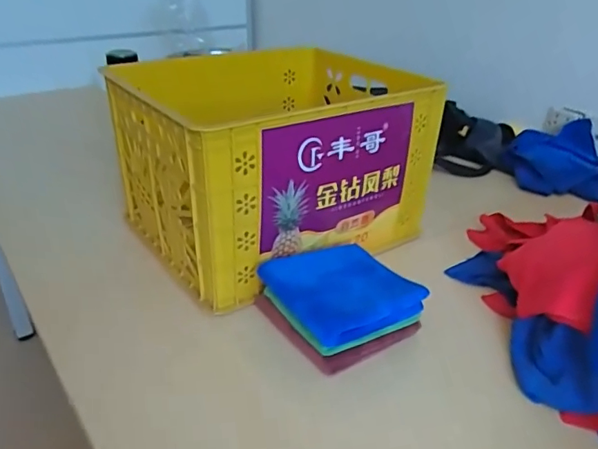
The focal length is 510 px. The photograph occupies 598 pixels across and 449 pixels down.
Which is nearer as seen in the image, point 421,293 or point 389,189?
point 421,293

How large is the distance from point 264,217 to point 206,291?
147 mm

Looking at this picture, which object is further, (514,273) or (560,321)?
(514,273)

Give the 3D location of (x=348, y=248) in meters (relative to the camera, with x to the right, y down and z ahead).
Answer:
(0.079, 0.038, 0.810)

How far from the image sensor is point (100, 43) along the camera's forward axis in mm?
2474

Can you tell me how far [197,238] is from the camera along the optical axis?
2.420 ft

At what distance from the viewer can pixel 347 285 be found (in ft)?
2.31

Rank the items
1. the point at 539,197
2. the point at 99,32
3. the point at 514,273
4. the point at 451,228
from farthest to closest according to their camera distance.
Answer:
1. the point at 99,32
2. the point at 539,197
3. the point at 451,228
4. the point at 514,273

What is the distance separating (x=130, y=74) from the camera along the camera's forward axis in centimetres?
103.1

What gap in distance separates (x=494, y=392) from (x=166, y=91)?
87.5 centimetres

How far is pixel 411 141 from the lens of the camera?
888 millimetres

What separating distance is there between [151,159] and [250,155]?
0.22m

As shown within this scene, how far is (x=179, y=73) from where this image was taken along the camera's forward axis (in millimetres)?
1067

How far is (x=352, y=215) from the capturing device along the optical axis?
851mm

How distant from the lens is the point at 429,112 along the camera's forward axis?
87.9 cm

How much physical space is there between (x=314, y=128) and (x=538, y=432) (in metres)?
0.48

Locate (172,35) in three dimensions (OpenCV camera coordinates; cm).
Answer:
(-60.7, -90.5, 243.1)

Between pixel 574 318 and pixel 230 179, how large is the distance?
471 millimetres

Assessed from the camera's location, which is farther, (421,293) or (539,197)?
(539,197)

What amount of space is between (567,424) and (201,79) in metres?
0.89

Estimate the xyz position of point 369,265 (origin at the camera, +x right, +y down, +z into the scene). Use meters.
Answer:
(0.108, 0.063, 0.773)

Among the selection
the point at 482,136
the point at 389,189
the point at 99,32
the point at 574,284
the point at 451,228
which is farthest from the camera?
the point at 99,32

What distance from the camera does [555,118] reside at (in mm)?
1426
